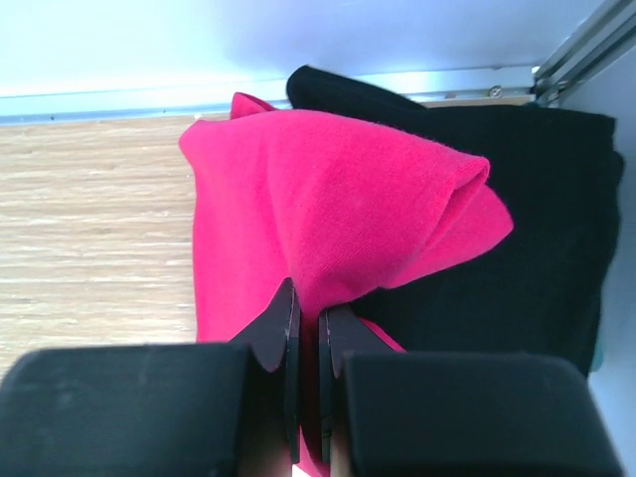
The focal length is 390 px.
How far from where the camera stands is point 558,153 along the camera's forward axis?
11.20 inches

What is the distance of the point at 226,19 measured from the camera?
295 mm

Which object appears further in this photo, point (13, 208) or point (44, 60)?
point (13, 208)

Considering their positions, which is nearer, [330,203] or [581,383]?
[581,383]

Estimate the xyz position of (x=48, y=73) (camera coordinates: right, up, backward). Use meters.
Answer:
(-0.266, 0.162, -0.378)

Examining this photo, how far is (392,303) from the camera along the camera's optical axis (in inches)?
11.50

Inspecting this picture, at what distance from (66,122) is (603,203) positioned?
0.51 metres

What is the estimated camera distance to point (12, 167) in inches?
16.65

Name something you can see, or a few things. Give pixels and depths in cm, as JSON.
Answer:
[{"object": "back wall", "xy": [417, 35], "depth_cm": 32.0}]

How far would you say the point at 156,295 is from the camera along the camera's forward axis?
0.40m

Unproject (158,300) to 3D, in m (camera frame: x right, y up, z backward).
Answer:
(-0.166, -0.065, -0.400)

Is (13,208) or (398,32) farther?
(13,208)

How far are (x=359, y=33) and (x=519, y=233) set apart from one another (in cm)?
20.3

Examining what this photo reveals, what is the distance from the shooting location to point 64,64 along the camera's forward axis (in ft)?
1.18

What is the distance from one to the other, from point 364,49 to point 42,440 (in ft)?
1.20

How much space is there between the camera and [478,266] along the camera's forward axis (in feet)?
0.95

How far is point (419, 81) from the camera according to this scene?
39.1 cm

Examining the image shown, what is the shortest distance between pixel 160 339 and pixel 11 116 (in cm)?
30.1
